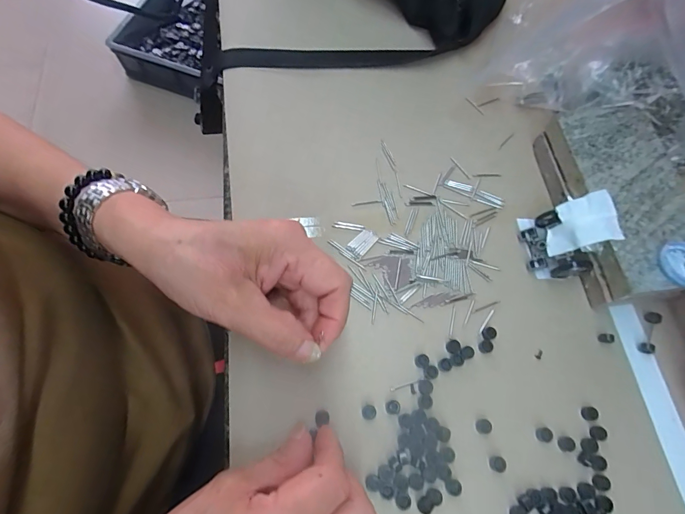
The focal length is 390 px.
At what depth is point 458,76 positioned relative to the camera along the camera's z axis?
35.4cm

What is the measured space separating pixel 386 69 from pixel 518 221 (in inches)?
7.20

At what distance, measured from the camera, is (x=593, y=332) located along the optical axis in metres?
0.28

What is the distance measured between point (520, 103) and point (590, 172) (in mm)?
101

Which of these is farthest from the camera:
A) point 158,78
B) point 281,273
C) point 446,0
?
point 158,78

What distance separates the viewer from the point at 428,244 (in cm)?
29.7

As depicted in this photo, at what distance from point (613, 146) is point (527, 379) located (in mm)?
191

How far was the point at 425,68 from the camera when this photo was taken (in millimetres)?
366

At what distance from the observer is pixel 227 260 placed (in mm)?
202

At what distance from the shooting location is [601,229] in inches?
10.57

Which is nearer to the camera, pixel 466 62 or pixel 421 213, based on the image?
pixel 421 213

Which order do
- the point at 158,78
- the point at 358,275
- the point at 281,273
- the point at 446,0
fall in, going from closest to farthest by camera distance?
the point at 281,273 < the point at 358,275 < the point at 446,0 < the point at 158,78

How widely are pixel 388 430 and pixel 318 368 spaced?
60mm

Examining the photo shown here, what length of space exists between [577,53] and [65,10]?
75.89 inches

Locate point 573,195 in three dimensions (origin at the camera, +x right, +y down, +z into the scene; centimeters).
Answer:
(17.1, -4.5, 28.5)

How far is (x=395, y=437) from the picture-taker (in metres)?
0.24

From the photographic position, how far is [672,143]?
32.0 centimetres

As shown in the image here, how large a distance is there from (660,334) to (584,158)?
0.461ft

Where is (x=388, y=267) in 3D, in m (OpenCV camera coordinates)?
(0.034, 0.008, 0.288)

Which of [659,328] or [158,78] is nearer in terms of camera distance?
[659,328]

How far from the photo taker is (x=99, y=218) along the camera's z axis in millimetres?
224

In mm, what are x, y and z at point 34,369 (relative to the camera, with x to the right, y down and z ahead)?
(-164, 60, 206)

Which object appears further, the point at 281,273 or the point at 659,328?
the point at 659,328
